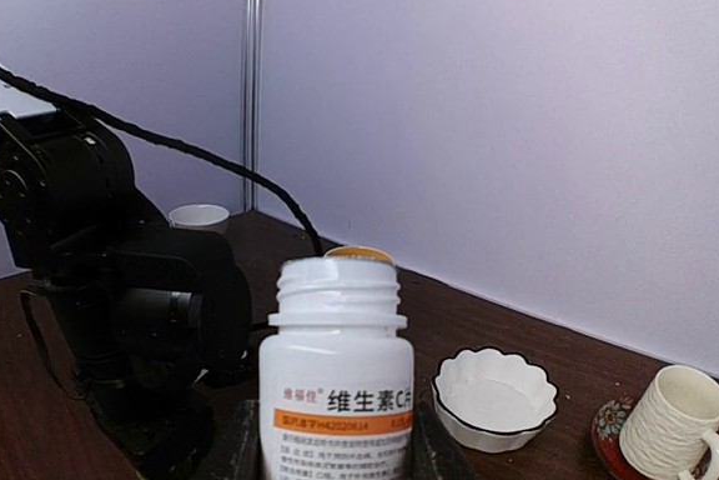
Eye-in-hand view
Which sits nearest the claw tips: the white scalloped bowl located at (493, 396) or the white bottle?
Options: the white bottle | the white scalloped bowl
the white bottle
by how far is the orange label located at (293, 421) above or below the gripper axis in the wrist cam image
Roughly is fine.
Up: 2 cm
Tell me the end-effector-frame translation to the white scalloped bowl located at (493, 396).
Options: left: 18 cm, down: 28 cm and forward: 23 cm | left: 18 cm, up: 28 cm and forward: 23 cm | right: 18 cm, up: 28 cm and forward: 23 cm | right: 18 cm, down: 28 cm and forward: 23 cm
right: 18 cm, down: 28 cm and forward: 23 cm
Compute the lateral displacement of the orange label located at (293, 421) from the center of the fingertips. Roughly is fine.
Left: 1 cm
